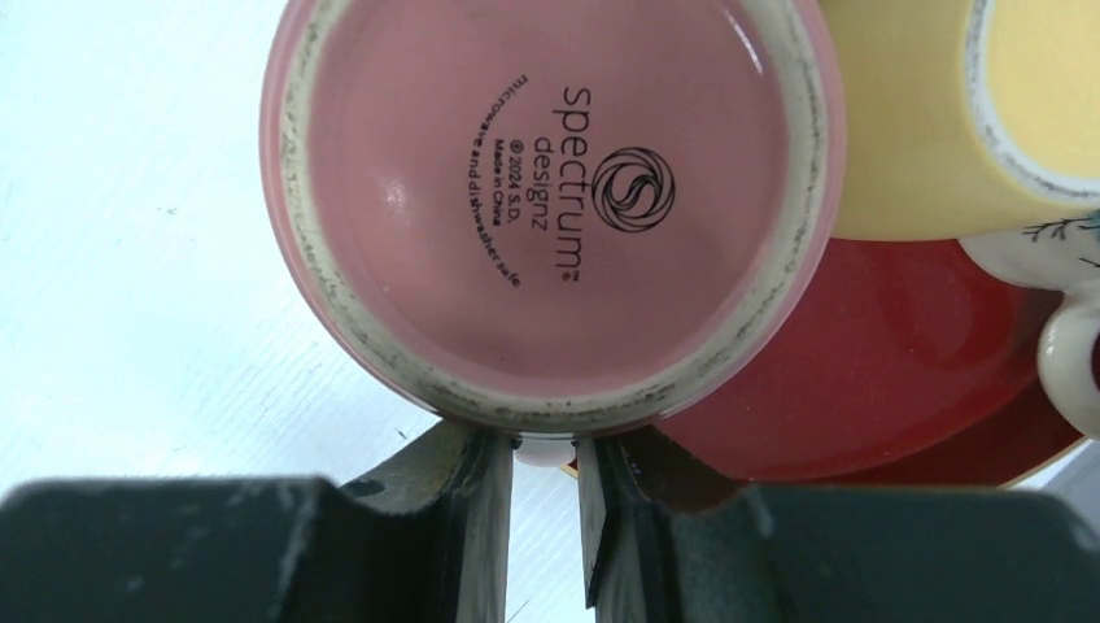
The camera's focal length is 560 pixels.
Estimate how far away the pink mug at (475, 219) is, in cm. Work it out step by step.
Actual span ~ 9.0 cm
Edge pixels: (271, 219), (832, 219)
Apparent span = 832 - 271 = 561 px
Distance = focal length * actual span / apparent span = 560 * 9.0 / 561 = 9.0 cm
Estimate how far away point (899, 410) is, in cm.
21.6
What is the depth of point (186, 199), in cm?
18.9
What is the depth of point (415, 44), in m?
0.085
